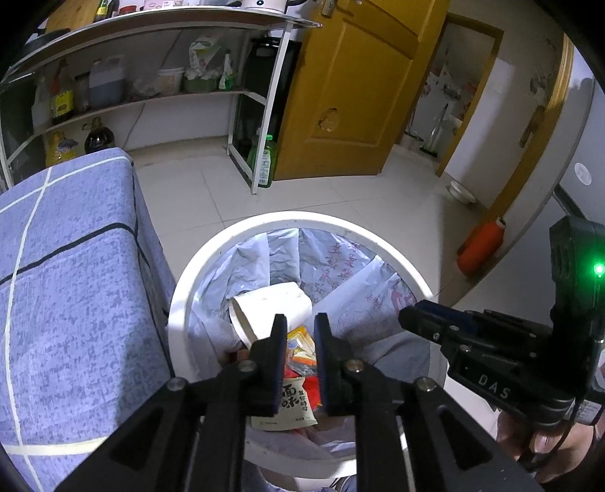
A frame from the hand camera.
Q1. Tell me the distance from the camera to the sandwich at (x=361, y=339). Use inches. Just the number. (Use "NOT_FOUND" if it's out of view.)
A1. NOT_FOUND

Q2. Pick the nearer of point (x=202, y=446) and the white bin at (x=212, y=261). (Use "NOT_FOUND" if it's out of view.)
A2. point (x=202, y=446)

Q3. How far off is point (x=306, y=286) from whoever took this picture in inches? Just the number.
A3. 11.4

